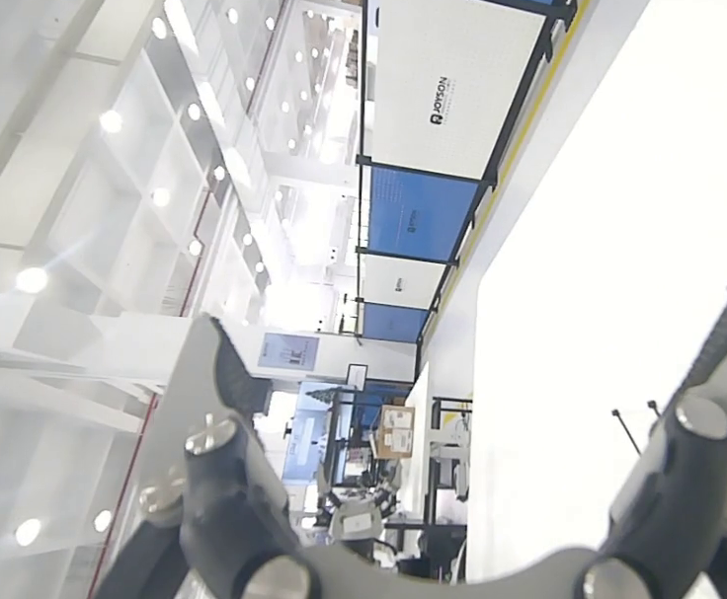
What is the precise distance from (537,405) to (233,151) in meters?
7.888

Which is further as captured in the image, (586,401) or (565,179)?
(565,179)

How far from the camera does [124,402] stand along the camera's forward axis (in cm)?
726.0

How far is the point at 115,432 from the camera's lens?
23.490ft

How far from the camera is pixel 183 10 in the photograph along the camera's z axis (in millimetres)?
7053

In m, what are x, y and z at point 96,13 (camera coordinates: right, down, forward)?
(-3.360, -3.825, 6.739)

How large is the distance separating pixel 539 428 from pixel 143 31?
25.783ft

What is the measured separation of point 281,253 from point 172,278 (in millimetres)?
1813

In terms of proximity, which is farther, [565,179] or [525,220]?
[525,220]

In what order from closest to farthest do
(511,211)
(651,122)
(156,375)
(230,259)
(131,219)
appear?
(651,122), (511,211), (156,375), (131,219), (230,259)

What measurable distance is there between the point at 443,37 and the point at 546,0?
57.2cm

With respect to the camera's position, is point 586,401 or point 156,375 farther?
point 156,375

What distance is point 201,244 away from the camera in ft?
26.961

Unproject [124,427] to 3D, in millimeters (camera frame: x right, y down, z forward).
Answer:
(-3181, 1798, 7212)

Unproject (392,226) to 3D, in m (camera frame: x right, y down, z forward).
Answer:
(0.346, -0.664, 3.953)

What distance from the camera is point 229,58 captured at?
7.855 meters

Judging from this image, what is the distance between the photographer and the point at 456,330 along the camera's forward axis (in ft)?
12.839

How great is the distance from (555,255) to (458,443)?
163.9 cm

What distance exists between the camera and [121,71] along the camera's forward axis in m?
6.501

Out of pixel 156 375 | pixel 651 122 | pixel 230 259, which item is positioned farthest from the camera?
pixel 230 259

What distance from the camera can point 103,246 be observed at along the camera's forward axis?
6.854 m

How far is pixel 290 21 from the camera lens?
7761 mm

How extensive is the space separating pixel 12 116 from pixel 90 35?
152.2 cm
